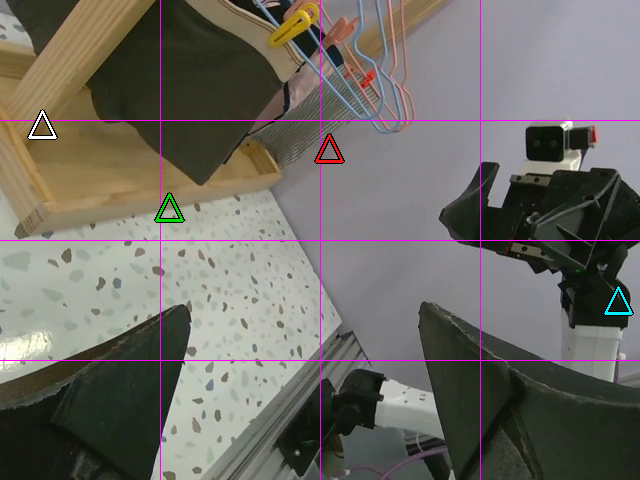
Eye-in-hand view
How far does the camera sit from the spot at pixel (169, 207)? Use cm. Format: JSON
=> {"estimate_cm": 65}
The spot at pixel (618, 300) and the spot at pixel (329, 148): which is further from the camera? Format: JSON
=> {"estimate": "spot at pixel (329, 148)"}
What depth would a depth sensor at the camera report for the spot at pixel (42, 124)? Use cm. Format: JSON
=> {"estimate_cm": 43}
